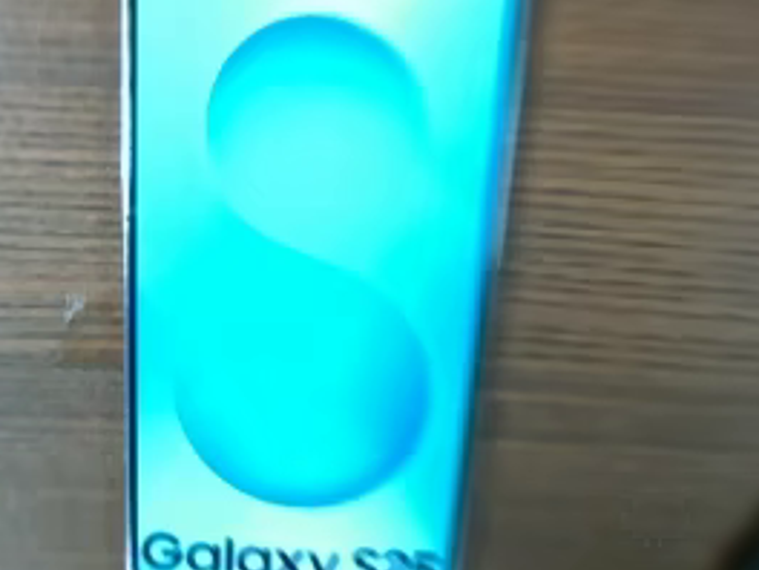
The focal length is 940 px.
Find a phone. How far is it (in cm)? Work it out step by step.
Pixel: (326, 15)
Endpoints: (127, 260), (495, 260)
Size in the image = 495 - 127 = 368 px
Real size ≈ 7.2 cm
Distance = focal length · real size / size in the image = 940 · 7.2 / 368 = 18.4 cm
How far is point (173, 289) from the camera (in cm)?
18.4
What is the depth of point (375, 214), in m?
0.180
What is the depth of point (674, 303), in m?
0.196
